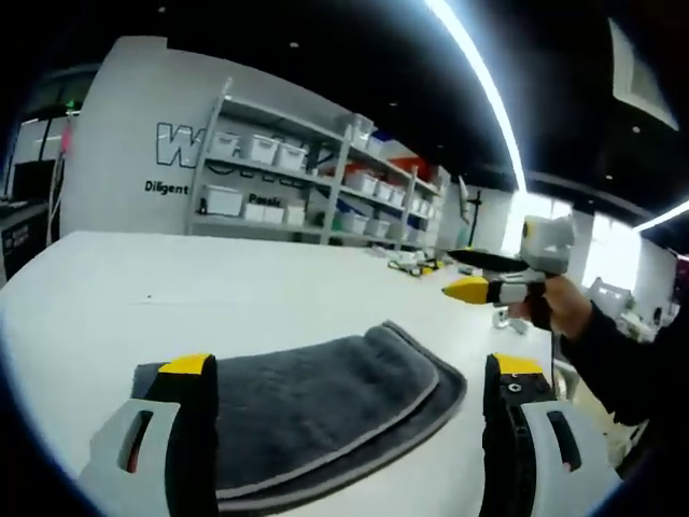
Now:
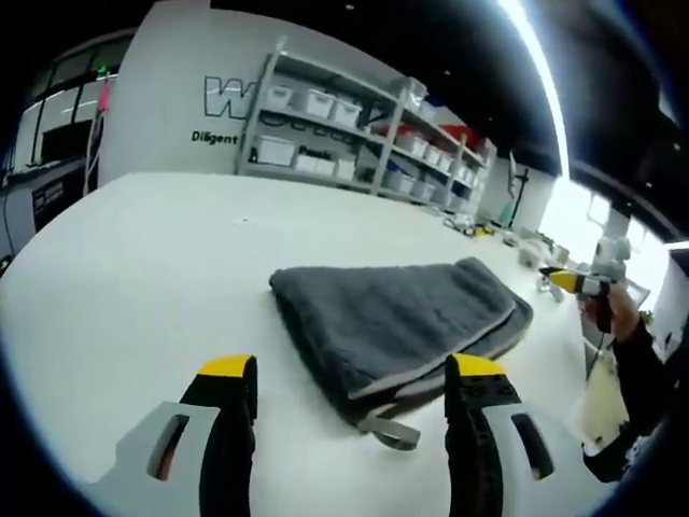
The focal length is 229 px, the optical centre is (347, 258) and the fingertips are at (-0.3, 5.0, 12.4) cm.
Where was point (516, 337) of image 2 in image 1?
[434, 425]
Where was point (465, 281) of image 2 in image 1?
[366, 364]
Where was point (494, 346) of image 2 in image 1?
[388, 450]
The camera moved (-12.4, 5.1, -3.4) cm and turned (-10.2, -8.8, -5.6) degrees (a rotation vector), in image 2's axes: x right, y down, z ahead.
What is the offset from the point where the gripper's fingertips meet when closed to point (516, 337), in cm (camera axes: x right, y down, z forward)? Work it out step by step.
Match in image 1: (434, 425)
Lens distortion: too large to triangulate
Estimated depth: about 23.6 cm
Right of the camera: about 23.1 cm
Down from the camera: about 10.9 cm
From the fingertips = (right, down, depth) - fingertips = (23.1, 10.9, 23.6) - (-0.3, 5.0, 12.4) = (23.4, 5.9, 11.2) cm
Is that point where the fingertips would close? no
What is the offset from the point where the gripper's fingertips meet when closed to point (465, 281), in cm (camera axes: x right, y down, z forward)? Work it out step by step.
Match in image 1: (366, 364)
Lens distortion: too large to triangulate
Estimated depth: about 30.5 cm
Right of the camera: about 17.4 cm
Down from the camera: about 3.5 cm
From the fingertips = (right, down, depth) - fingertips = (17.4, 3.5, 30.5) - (-0.3, 5.0, 12.4) = (17.7, -1.5, 18.1) cm
Is that point where the fingertips would close? no
